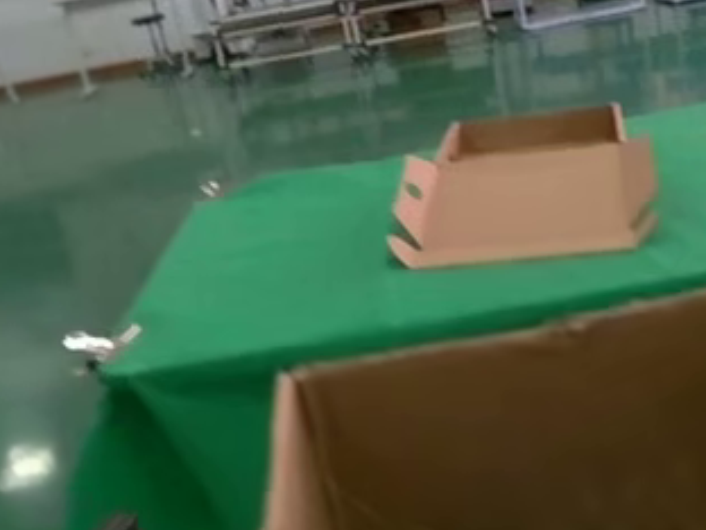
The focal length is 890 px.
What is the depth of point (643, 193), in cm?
96.5
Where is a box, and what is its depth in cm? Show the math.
Pixel: (550, 182)
Opposite edges: (396, 199), (655, 173)
Size in pixels = sqrt((655 - 396)^2 + (199 - 173)^2) = 260 px
True size ≈ 29.7 cm
Depth = focal length * true size / size in pixels = 890 * 29.7 / 260 = 101.7 cm
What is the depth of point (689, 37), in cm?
576.8
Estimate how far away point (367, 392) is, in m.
0.401
